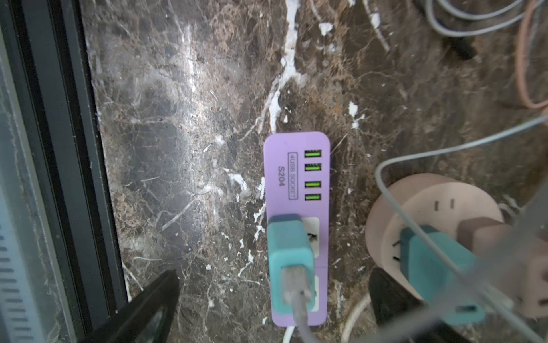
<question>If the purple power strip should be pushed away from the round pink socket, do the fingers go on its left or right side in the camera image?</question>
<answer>right</answer>
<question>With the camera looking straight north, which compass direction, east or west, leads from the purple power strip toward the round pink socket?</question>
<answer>east</answer>
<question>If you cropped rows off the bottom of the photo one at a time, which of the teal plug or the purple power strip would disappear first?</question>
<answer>the teal plug</answer>
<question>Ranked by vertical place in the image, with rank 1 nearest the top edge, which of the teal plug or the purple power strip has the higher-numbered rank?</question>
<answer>the teal plug</answer>
